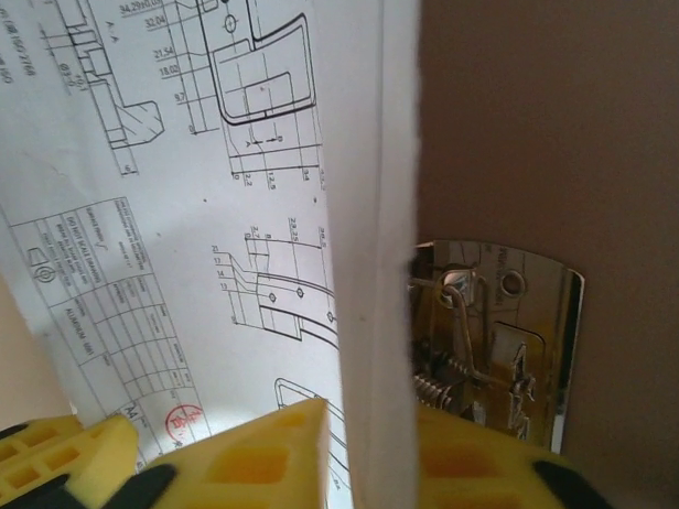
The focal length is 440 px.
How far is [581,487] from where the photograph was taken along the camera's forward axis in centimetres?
5.6

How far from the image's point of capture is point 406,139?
90 millimetres

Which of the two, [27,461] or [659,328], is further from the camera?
[27,461]

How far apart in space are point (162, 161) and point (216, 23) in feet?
0.161

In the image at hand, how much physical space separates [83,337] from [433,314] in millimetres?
139

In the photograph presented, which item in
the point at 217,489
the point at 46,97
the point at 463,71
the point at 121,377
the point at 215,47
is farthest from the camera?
the point at 121,377

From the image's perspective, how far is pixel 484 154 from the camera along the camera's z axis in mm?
79

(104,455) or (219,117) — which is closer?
(219,117)

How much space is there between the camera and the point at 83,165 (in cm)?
15.0

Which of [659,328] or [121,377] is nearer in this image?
[659,328]

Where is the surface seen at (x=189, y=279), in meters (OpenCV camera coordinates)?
(-0.056, 0.009, 0.161)

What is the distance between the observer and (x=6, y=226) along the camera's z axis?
14.7 centimetres

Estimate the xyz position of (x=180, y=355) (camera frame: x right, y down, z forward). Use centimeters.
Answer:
(-6.5, 4.1, 17.6)

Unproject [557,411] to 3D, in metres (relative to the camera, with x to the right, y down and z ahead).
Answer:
(0.041, 0.029, 0.081)

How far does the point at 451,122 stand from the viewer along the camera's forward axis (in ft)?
0.270

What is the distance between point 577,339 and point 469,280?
22 mm

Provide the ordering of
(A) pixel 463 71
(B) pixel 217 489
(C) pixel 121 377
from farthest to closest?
1. (C) pixel 121 377
2. (A) pixel 463 71
3. (B) pixel 217 489

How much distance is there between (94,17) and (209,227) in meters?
0.071

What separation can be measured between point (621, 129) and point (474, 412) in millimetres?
62

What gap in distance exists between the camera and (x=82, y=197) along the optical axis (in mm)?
153

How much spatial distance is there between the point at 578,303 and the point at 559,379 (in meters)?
0.016

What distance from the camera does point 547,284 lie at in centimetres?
7.7

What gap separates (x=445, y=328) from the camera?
94mm
